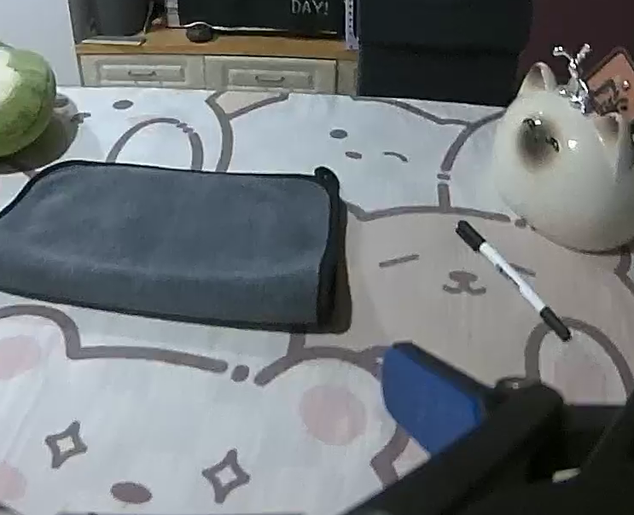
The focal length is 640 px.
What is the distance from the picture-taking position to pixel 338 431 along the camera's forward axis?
383mm

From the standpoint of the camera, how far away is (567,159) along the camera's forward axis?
0.497 m

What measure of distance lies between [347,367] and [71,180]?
32.6cm

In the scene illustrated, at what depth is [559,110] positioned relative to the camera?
0.516 m

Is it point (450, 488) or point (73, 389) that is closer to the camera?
point (450, 488)

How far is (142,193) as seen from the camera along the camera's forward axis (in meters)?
0.555

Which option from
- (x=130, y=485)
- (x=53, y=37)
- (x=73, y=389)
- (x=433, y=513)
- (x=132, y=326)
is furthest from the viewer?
(x=53, y=37)

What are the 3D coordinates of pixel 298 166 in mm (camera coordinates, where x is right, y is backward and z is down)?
(-18, -613, -88)

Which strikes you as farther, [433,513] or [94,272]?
[94,272]

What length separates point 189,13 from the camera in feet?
7.121

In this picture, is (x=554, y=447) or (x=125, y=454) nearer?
(x=554, y=447)

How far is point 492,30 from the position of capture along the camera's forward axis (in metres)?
1.253

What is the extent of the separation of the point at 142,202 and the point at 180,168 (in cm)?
7.3

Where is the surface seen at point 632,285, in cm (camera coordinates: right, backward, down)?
(27.1, -49.4, 2.8)

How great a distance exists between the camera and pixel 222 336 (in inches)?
17.25

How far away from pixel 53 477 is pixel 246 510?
0.378 ft

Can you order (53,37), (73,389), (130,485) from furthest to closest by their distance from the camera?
(53,37) > (73,389) > (130,485)

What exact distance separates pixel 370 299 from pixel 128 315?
0.587 ft

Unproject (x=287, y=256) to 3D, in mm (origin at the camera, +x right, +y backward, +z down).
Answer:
(-22, -486, -1)

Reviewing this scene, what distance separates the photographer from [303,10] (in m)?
2.131

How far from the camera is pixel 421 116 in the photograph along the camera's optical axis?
2.311 ft

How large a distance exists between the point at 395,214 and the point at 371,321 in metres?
0.134

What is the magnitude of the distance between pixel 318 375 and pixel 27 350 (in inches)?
8.02
